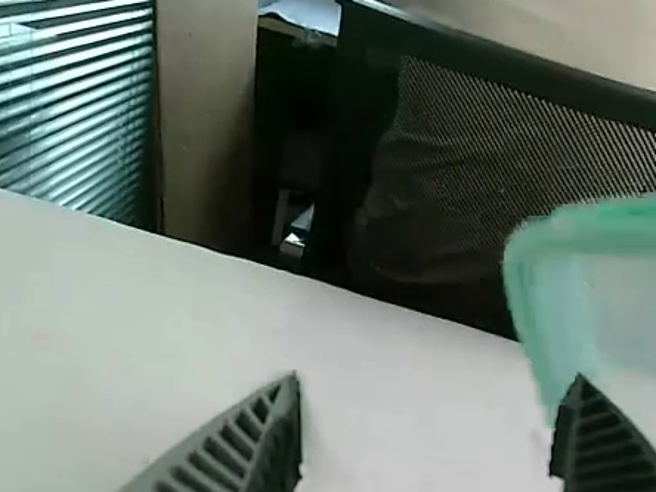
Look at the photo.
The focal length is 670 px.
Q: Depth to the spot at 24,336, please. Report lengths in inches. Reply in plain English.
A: The spot at 24,336 sits 14.5 in from the camera.
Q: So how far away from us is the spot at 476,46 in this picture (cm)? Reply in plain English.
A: The spot at 476,46 lies at roughly 54.9 cm from the camera.
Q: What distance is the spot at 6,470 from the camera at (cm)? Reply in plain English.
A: In this image, the depth of the spot at 6,470 is roughly 30.1 cm.
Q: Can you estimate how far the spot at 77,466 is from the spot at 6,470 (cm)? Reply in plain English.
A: distance from the spot at 6,470 to the spot at 77,466 is roughly 3.0 cm
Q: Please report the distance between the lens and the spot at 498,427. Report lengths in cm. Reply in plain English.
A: Along the camera's viewing axis, the spot at 498,427 is 39.3 cm out.
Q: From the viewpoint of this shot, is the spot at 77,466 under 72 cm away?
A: Yes
